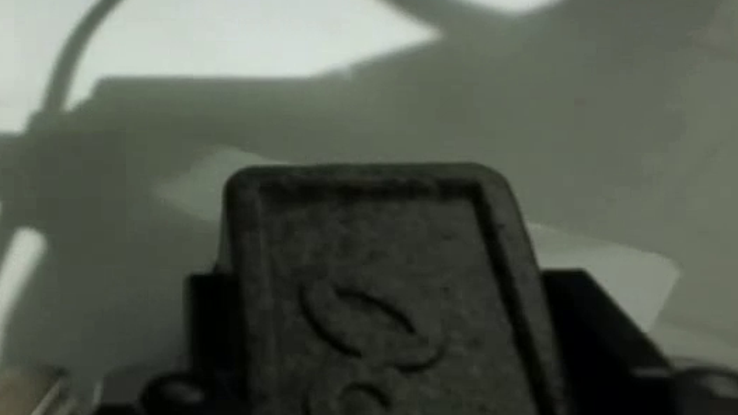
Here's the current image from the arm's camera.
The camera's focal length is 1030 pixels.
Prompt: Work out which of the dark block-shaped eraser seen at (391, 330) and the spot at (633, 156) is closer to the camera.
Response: The dark block-shaped eraser seen at (391, 330)

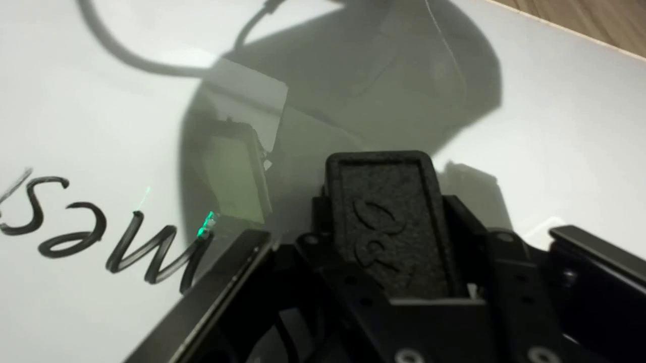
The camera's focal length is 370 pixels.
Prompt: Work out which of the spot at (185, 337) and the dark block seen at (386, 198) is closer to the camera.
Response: The spot at (185, 337)

